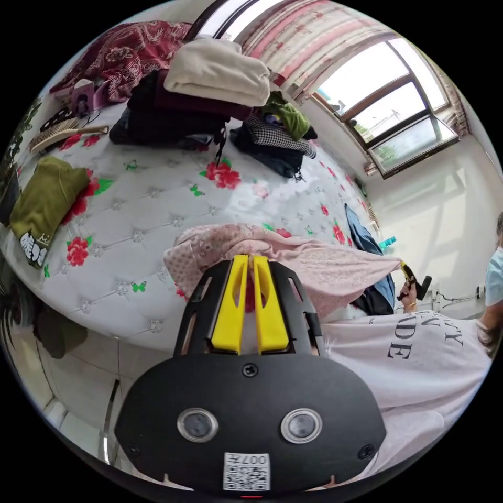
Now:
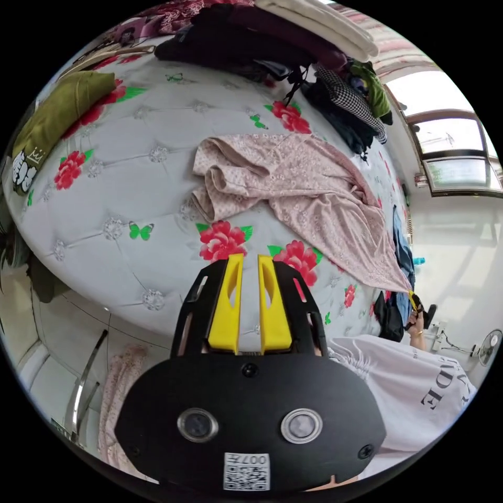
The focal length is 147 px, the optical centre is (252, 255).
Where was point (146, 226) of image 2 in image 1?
[141, 283]
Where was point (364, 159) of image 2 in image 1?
[300, 178]
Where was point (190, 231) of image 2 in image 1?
[168, 281]
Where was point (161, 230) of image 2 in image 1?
[151, 284]
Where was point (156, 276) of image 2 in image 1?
[154, 312]
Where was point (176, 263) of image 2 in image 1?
[164, 302]
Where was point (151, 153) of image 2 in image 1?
[132, 236]
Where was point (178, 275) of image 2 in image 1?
[167, 309]
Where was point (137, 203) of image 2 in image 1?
[133, 270]
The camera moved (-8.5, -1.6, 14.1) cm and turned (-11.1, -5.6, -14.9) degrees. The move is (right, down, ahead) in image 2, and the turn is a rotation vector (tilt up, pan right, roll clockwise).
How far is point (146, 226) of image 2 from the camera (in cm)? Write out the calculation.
Same point in image 1: (141, 283)
Lens distortion: too large to triangulate
Estimated depth ≈ 18.2 cm
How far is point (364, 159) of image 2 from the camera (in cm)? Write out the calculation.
Same point in image 1: (300, 178)
Lens distortion: too large to triangulate
Estimated depth ≈ 51.7 cm
